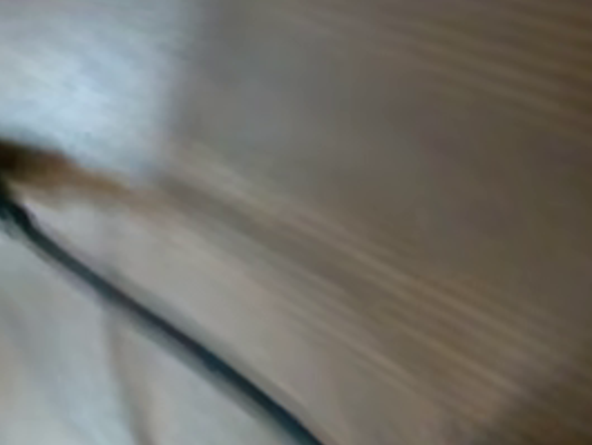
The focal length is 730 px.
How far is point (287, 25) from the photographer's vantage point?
0.101 meters

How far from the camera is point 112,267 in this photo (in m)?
0.141

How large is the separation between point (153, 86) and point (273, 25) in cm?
2.6

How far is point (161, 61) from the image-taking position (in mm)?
115

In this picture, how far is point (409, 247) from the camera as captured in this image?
0.103m

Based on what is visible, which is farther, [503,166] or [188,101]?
[188,101]

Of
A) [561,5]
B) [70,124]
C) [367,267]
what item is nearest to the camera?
[561,5]

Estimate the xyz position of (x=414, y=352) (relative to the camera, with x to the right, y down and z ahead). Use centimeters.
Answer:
(1.6, 1.8, 10.9)

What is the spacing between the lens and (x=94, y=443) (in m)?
0.170

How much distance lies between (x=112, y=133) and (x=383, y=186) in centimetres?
5.2

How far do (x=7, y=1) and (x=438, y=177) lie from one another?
8.7 centimetres

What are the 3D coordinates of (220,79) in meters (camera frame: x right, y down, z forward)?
(-0.012, -0.022, 0.110)

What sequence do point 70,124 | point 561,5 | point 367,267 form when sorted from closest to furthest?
1. point 561,5
2. point 367,267
3. point 70,124

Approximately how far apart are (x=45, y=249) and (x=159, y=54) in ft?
0.195

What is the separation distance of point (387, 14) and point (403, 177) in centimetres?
2.1

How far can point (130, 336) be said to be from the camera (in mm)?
146

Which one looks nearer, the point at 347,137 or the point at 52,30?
the point at 347,137

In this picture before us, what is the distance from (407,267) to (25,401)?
0.124 metres

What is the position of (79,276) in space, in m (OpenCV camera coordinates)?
(-0.046, 0.011, 0.148)

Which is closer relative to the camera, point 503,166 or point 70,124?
point 503,166

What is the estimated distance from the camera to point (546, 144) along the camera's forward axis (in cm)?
8.9

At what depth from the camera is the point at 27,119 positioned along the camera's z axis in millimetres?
140

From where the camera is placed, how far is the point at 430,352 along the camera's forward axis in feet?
0.353
